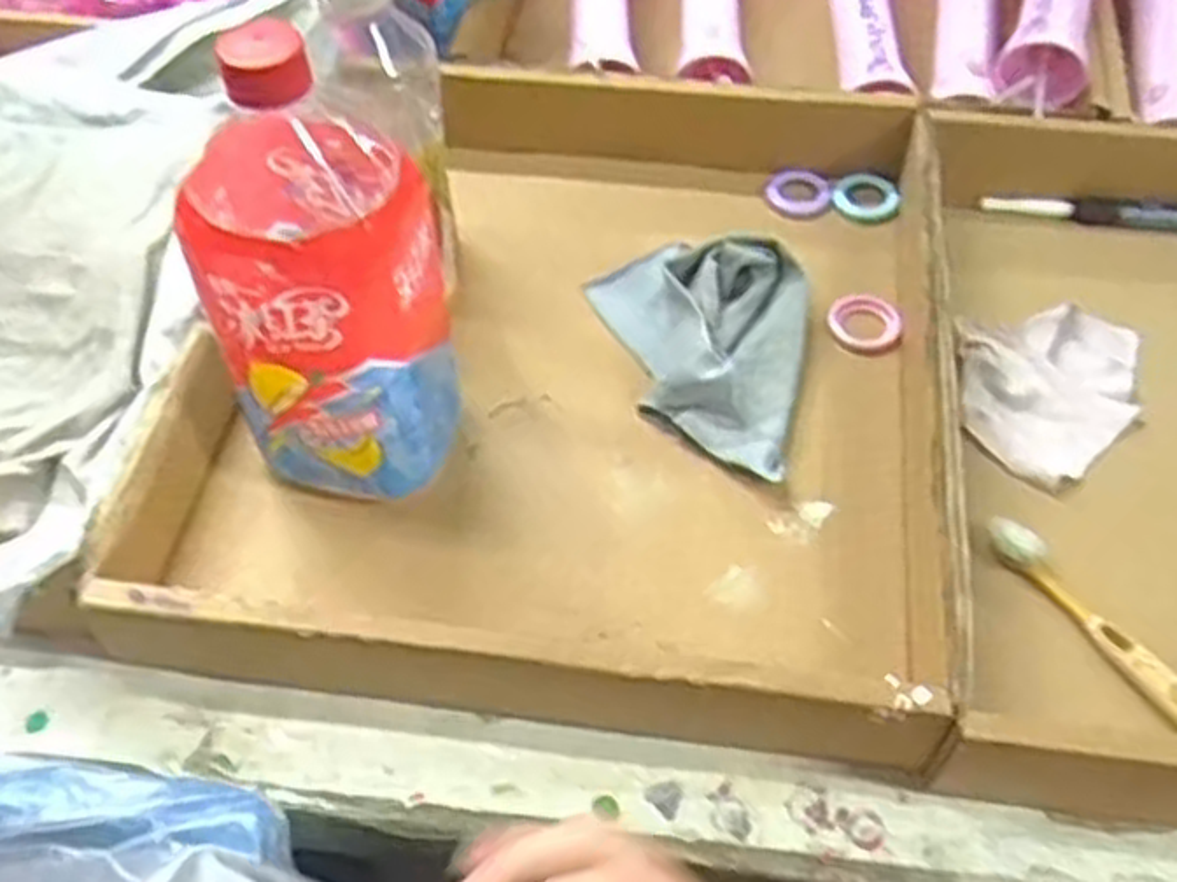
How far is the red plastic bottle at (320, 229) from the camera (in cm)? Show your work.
Edges: (289, 21), (323, 492)
Real size ≈ 19.8 cm
Size in the image = √((323 − 289)² + (492 − 21)²) = 472 px
Focal length ≈ 1150 px
Distance = focal length × real size ÷ size in the image = 1150 × 19.8 ÷ 472 = 48.2 cm
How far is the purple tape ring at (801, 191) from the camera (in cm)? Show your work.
Edges: (763, 194), (831, 194)
Real size ≈ 4.0 cm
Size in the image = 831 − 763 = 68 px
Distance = focal length × real size ÷ size in the image = 1150 × 4.0 ÷ 68 = 67.6 cm
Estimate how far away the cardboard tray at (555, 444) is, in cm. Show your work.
Edges: (94, 527), (961, 527)
Real size ≈ 43.0 cm
Size in the image = 961 − 94 = 867 px
Distance = focal length × real size ÷ size in the image = 1150 × 43.0 ÷ 867 = 57.0 cm
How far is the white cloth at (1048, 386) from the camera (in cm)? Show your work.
Edges: (1052, 307), (1052, 493)
Real size ≈ 9.3 cm
Size in the image = 493 − 307 = 186 px
Distance = focal length × real size ÷ size in the image = 1150 × 9.3 ÷ 186 = 57.5 cm
